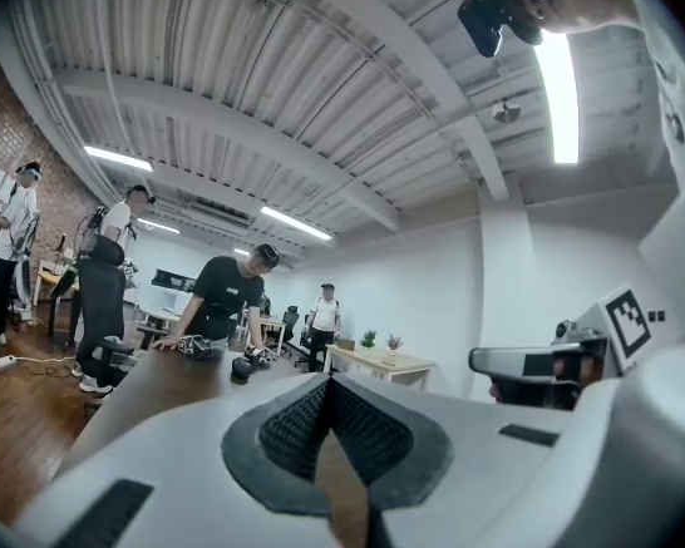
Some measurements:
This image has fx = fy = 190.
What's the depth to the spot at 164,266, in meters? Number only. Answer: 4.090
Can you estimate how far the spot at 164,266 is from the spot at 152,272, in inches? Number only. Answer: 16.9
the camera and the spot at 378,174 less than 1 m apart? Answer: Nope
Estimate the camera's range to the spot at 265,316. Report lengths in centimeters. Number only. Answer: 455.9
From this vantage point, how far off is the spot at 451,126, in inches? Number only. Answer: 45.2
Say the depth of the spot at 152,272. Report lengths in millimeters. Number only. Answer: 3885
